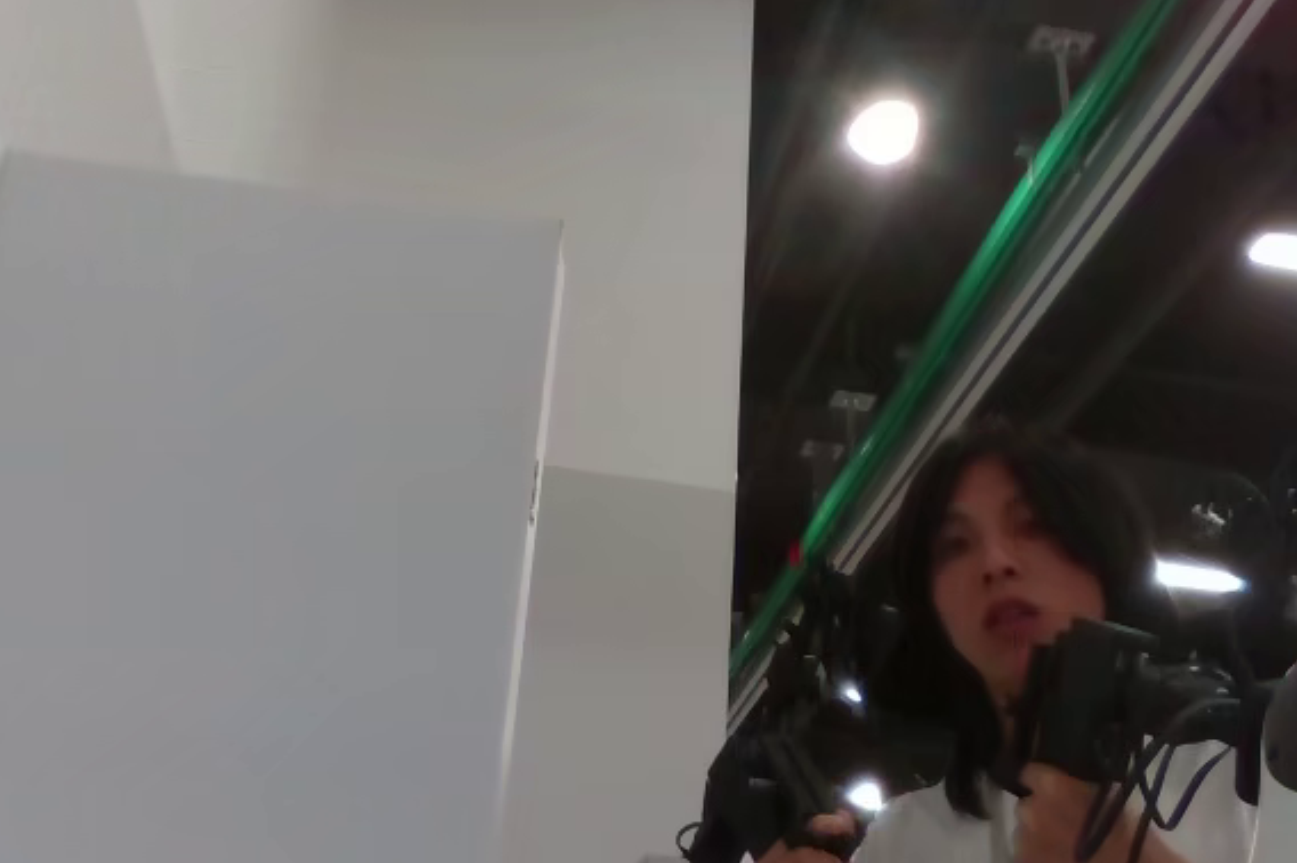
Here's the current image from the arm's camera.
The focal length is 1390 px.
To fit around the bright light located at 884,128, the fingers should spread 0.18 m.
